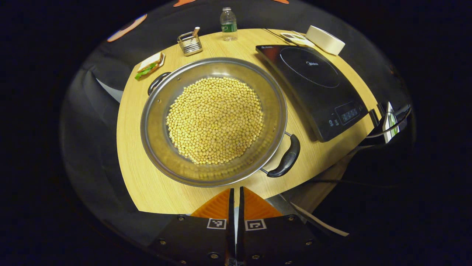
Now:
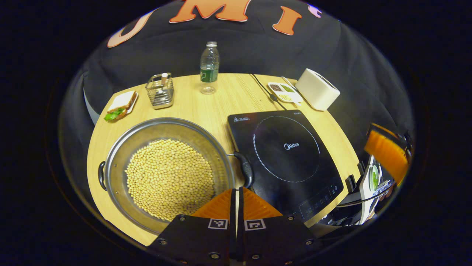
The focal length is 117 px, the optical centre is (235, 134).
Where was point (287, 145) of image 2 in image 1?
[309, 63]
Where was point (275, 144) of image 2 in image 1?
[298, 61]
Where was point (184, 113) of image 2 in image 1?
[216, 53]
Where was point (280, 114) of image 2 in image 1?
[297, 47]
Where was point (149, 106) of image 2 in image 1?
[180, 55]
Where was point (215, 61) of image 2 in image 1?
[233, 18]
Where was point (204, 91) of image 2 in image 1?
[227, 40]
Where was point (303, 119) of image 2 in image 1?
[317, 52]
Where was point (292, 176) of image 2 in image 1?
[318, 81]
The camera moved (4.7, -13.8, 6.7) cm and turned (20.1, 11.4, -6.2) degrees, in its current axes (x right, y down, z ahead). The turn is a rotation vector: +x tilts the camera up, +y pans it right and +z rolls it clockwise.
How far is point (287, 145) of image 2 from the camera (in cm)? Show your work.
Same point in image 1: (309, 63)
Lens distortion: too large to triangulate
Estimated depth ≈ 25.0 cm
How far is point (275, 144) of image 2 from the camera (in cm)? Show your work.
Same point in image 1: (298, 61)
Lens distortion: too large to triangulate
Estimated depth ≈ 24.8 cm
